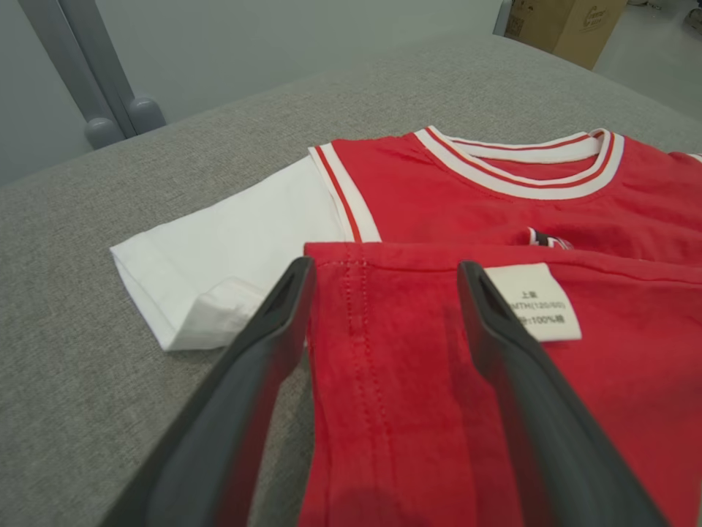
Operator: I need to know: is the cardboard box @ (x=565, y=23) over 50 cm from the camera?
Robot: Yes.
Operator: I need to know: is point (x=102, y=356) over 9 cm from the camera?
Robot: Yes.
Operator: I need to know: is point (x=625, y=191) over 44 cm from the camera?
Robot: No.
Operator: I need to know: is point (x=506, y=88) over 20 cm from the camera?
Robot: Yes.
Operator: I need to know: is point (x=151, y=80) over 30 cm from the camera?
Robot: Yes.
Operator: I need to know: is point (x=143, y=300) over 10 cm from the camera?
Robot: Yes.
